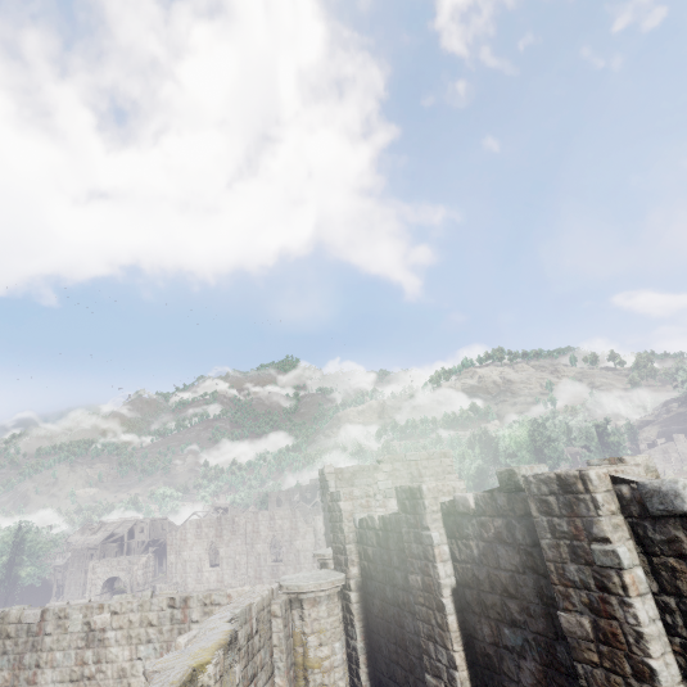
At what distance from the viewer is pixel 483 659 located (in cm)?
842

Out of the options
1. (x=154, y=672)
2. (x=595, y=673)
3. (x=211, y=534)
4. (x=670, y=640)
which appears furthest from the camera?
(x=211, y=534)

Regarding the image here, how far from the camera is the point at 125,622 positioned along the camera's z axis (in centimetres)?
1254

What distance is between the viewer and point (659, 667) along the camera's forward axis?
5377 mm

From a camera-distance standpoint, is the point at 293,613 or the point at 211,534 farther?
the point at 211,534

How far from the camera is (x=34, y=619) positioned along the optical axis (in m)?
12.9

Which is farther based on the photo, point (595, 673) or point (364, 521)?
point (364, 521)

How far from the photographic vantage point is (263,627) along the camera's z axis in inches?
435

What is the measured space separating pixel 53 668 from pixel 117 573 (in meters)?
47.7

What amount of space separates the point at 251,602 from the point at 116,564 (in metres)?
53.8

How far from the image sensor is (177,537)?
51.9m

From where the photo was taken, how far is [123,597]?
13.3 meters

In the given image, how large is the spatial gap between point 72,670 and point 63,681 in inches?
14.6

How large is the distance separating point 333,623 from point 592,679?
8.55 m

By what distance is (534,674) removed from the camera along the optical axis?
7358mm

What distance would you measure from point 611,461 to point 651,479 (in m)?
1.09

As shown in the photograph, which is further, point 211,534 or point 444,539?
point 211,534

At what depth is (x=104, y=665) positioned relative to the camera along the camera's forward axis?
12.2 metres

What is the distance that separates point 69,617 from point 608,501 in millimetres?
15631

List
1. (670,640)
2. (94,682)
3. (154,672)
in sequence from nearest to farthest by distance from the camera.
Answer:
(670,640)
(154,672)
(94,682)

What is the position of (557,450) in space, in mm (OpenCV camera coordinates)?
(29817, 15238, 58744)

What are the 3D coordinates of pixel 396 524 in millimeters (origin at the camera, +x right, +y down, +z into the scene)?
(1436, 5109, 11509)

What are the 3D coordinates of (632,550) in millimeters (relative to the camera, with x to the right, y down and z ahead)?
(4068, 2958, 5984)
